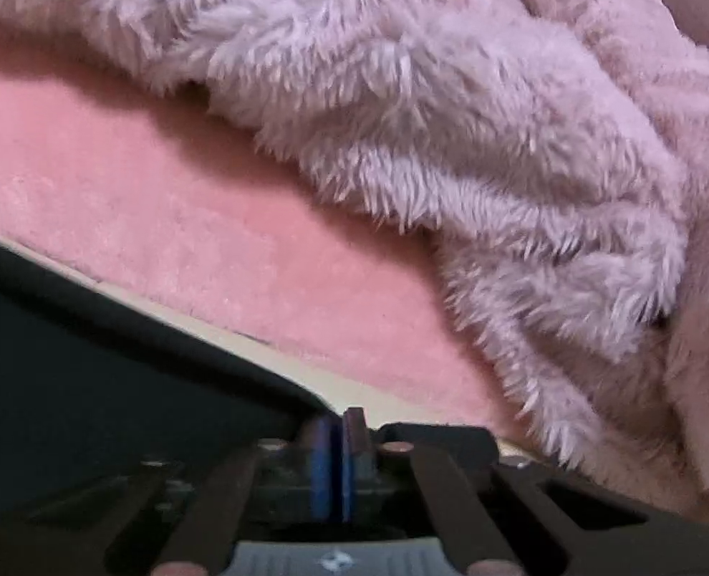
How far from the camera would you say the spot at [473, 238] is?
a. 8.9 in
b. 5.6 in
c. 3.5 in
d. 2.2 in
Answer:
a
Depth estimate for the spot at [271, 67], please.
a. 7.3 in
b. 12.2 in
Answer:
a
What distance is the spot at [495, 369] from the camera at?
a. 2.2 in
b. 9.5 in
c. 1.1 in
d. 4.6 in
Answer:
b
